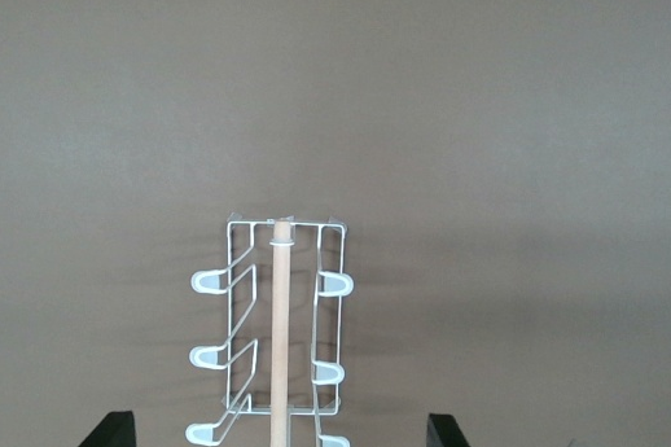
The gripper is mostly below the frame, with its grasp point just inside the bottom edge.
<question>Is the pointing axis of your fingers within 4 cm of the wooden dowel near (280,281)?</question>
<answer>yes</answer>
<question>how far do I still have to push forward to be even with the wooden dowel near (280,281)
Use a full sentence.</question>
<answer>Along the gripper's pointing direction, the wooden dowel near (280,281) lies ahead of the fingertips by 9.6 in.</answer>
